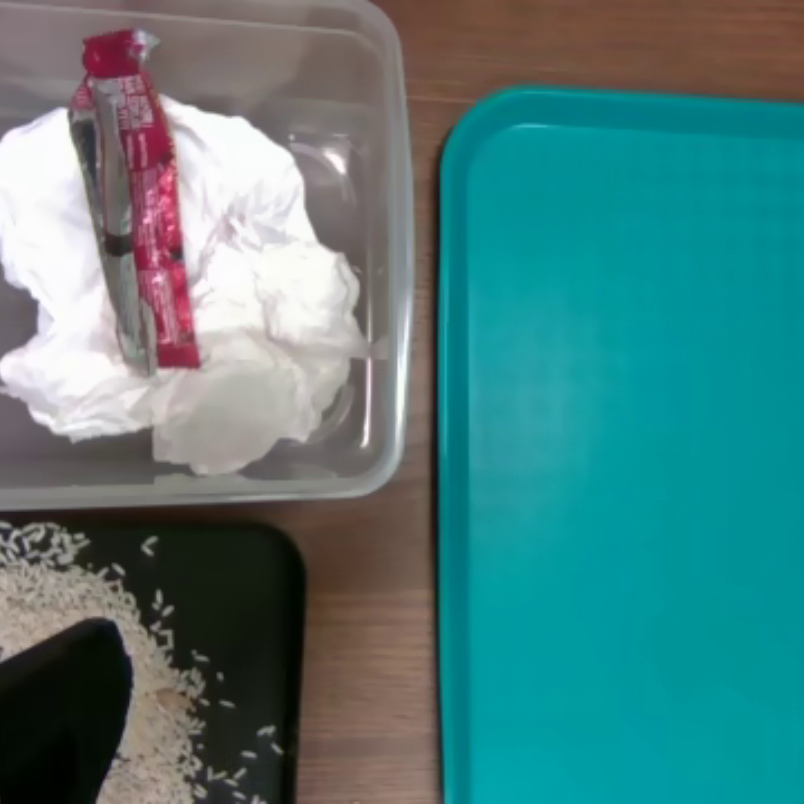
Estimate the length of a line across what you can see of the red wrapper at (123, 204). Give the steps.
True size ≈ 3.2 cm
Opposite edges: (92, 211), (177, 195)
Apparent size = sqrt((177 - 92)^2 + (211 - 195)^2) = 86 px
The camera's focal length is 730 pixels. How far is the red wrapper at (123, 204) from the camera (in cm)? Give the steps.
Depth = focal length * true size / apparent size = 730 * 3.2 / 86 = 27.2 cm
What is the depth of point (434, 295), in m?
0.374
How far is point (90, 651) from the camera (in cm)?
8.6
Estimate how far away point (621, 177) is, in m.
0.391
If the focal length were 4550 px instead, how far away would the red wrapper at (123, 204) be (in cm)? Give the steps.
Depth = focal length * true size / apparent size = 4550 * 3.2 / 86 = 169.3 cm
